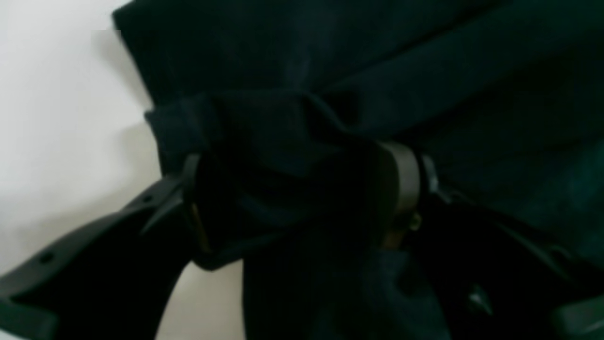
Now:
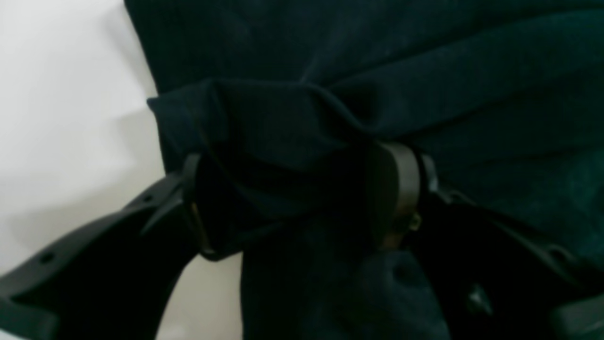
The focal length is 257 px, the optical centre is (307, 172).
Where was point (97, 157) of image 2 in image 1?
[85, 91]
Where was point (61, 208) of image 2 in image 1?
[52, 146]
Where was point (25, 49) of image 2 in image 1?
out of view
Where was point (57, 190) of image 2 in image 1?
[48, 127]
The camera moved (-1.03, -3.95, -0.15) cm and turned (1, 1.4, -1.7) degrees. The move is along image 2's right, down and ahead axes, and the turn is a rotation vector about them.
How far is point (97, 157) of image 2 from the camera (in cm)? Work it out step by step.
Same point in image 1: (85, 91)
Lens distortion: small
With the camera's turn undone = (85, 91) rotated by (-1, -1.4, 1.7) degrees = (78, 87)
Shift in y = 87 - 157 = -70 px
Pixels from centre = 87 - 172 = -85 px
Depth = (focal length * move down - pixels from centre * move ahead) / shift = (257 * (-3.95) - (-85) * (-0.15)) / (-70) = (-1015.15 - 12.75) / (-70) = -1027.9 / (-70) = 14.7 cm
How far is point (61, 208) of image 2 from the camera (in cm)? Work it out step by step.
Same point in image 1: (52, 146)
Lens distortion: small
With the camera's turn undone = (52, 146) rotated by (-1, -1.4, 1.7) degrees = (41, 142)
Shift in y = 142 - 208 = -66 px
Pixels from centre = 142 - 172 = -30 px
Depth = (focal length * move down - pixels from centre * move ahead) / shift = (257 * (-3.95) - (-30) * (-0.15)) / (-66) = (-1015.15 - 4.5) / (-66) = -1019.65 / (-66) = 15.4 cm
